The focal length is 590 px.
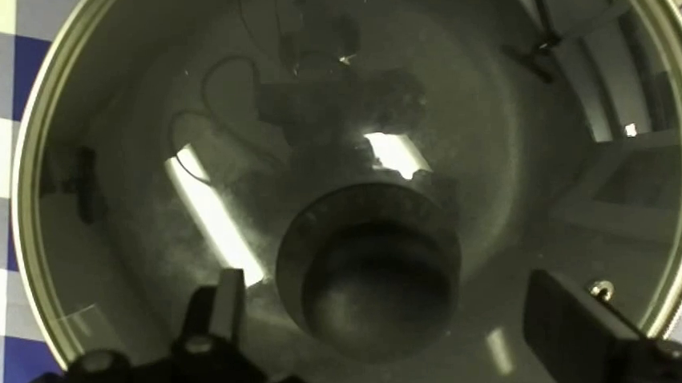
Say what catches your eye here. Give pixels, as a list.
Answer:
- transparent glass lid (530,157)

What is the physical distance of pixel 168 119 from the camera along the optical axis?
0.283m

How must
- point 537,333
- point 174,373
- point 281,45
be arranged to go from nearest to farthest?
1. point 174,373
2. point 537,333
3. point 281,45

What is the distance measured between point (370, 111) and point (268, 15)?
6.9 centimetres

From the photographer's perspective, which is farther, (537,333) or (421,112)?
(421,112)

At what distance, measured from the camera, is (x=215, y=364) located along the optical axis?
4.28 inches

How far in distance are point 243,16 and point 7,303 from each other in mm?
212

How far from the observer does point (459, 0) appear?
28.7 centimetres

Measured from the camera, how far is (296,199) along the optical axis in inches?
11.99

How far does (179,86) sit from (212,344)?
193mm

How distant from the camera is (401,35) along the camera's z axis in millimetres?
295

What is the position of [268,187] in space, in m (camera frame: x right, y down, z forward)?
(-0.038, -0.002, 0.302)

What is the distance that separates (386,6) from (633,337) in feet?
0.663

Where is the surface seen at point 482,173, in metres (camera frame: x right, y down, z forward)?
(0.071, -0.009, 0.312)

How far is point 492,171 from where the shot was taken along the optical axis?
311mm

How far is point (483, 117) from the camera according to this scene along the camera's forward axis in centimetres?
30.6

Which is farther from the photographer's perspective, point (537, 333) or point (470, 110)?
point (470, 110)

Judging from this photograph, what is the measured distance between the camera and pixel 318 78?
11.62 inches
